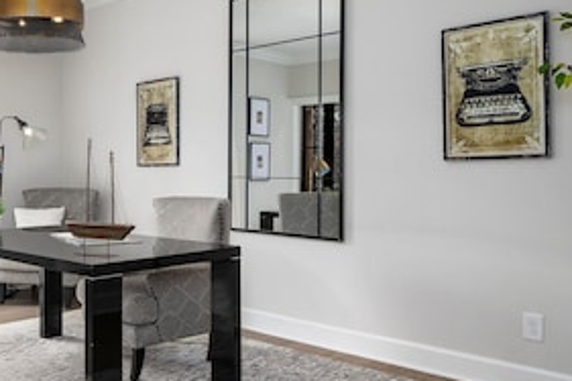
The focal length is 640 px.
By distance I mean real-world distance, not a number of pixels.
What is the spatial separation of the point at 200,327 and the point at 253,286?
1191 millimetres

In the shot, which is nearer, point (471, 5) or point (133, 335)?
point (133, 335)

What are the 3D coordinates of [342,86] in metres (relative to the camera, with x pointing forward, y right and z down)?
(3.86, 0.30, -0.61)

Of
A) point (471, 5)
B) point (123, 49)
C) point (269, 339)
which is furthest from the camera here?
point (123, 49)

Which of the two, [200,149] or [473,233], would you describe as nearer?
[473,233]

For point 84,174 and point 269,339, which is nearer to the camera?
point 269,339

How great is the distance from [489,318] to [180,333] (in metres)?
1.53

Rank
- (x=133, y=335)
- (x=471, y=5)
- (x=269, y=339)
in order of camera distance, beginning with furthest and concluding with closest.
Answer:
(x=269, y=339) → (x=471, y=5) → (x=133, y=335)

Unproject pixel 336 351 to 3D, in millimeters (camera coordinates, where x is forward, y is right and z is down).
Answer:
(3904, 269, 946)

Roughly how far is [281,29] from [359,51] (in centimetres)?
58

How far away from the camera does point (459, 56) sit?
11.4 ft

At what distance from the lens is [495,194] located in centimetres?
340

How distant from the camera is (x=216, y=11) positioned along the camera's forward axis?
4.46 m

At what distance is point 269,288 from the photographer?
4.24 metres

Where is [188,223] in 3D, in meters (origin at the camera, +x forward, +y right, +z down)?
(3.54, -0.56, 0.18)

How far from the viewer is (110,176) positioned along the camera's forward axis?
5228 mm

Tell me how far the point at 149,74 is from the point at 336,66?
169cm

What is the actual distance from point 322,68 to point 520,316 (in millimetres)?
1708

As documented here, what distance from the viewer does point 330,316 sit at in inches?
156

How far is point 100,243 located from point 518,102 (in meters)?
2.10

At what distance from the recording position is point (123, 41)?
5.08 metres

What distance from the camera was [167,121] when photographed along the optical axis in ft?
15.6

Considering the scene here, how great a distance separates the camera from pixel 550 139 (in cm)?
324
